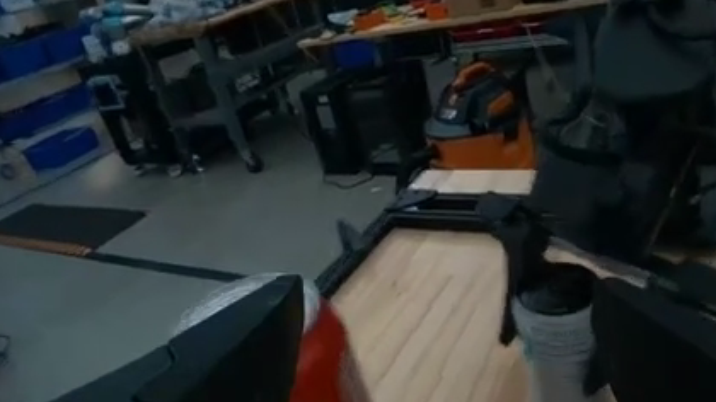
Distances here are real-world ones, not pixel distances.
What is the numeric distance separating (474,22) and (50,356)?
7.812 feet

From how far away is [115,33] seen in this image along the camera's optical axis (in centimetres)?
366.4

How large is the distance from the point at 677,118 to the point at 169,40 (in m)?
3.738

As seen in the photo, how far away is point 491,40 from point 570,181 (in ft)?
11.316

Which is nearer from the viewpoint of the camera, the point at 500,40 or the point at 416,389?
the point at 416,389

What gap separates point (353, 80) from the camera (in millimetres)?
3096

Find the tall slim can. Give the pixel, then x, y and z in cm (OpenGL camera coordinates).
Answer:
(561, 392), at (13.2, -12.4, -34.5)

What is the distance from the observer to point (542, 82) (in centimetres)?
331.1

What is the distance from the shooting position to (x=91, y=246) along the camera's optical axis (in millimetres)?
3269

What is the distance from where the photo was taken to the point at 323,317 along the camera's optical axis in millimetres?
198

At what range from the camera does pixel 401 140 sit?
116.81 inches

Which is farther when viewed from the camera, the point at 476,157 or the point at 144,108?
the point at 144,108

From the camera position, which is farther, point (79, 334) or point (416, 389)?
point (79, 334)

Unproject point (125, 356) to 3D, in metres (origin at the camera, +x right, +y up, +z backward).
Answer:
(-0.901, -0.609, -2.215)

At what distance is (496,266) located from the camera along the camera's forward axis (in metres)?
0.644

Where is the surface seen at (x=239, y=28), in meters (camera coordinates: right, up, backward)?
(-0.787, 1.163, -3.804)

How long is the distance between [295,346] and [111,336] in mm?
2539

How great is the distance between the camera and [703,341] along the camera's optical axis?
0.072 m
